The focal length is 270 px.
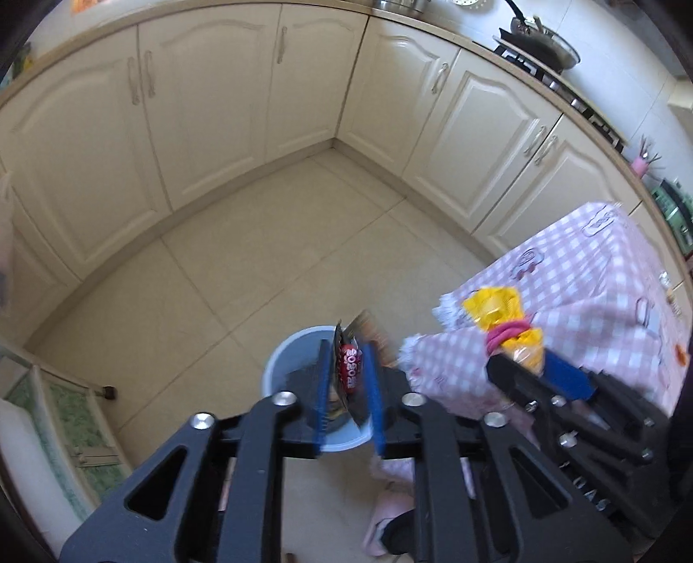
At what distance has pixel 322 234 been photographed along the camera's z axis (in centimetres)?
97.0

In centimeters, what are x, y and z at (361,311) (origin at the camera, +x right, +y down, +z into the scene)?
(5.0, 9.3, 85.2)

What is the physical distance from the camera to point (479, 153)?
81.2cm

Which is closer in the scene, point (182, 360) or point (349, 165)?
point (182, 360)

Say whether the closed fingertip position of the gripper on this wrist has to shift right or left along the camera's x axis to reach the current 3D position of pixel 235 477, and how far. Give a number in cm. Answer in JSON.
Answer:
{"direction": "left", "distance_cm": 2.6}

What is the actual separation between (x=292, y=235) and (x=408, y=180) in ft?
1.896

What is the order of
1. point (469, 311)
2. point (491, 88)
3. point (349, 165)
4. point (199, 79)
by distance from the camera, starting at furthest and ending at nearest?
point (349, 165), point (491, 88), point (199, 79), point (469, 311)

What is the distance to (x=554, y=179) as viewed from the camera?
2.156ft

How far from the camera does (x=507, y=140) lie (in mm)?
706

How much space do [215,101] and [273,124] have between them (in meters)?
0.292

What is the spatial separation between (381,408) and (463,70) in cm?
102.0

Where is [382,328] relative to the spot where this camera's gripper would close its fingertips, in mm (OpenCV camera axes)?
(116, 111, 709)

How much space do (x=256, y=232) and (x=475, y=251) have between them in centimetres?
92.0

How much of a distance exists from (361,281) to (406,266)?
0.657 feet

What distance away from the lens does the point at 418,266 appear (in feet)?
3.278

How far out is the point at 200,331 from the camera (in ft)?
2.260

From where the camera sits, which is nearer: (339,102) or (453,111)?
(453,111)

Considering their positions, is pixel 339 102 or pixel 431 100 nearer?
pixel 431 100

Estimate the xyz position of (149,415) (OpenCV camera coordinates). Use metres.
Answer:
(-0.545, 0.371, 0.522)

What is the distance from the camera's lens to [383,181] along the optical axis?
1.209 meters

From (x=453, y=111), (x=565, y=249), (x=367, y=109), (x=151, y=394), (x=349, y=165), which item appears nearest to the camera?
(x=565, y=249)

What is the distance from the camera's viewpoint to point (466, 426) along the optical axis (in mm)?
69

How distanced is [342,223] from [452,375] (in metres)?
0.808

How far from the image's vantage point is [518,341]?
12.8 cm

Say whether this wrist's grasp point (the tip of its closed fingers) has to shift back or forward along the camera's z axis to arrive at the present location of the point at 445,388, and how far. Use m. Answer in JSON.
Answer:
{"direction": "forward", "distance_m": 0.186}

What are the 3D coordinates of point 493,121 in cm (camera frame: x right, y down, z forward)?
(50.6, -55.2, 69.6)

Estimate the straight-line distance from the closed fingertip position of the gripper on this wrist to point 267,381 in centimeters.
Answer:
36.5
